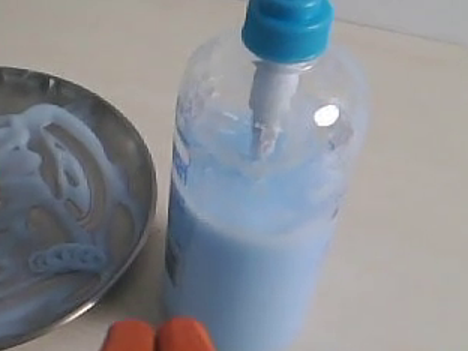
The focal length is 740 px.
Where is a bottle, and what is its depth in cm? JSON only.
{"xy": [273, 102], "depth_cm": 31.3}
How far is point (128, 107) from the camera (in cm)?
58.0
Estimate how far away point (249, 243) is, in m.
0.345
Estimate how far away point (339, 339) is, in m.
0.437
